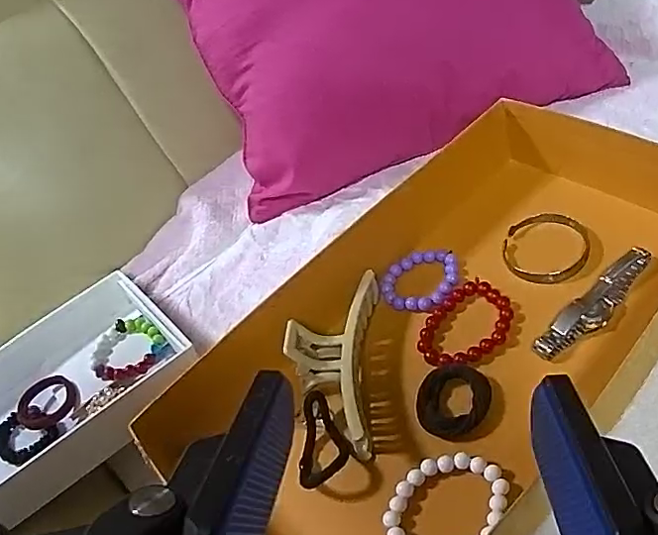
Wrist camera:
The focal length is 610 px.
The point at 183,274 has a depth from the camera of 510mm.
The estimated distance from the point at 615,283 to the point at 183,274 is 341mm.
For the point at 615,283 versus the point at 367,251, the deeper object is the point at 367,251.
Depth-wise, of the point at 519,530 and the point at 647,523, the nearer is the point at 647,523.
